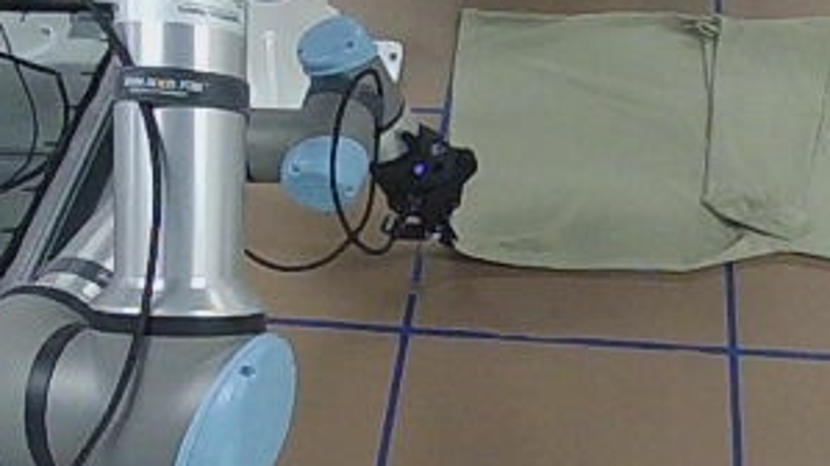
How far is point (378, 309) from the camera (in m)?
1.271
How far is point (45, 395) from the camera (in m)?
0.671
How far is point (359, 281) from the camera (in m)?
1.304
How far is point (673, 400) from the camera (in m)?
1.196
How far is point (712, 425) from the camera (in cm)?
117.8
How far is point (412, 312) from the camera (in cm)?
127.6
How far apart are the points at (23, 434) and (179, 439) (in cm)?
10.7
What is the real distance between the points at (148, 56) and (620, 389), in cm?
68.9
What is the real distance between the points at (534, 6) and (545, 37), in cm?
8.9
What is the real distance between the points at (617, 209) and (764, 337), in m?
0.276
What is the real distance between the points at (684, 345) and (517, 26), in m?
0.633
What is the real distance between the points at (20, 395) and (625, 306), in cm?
75.6
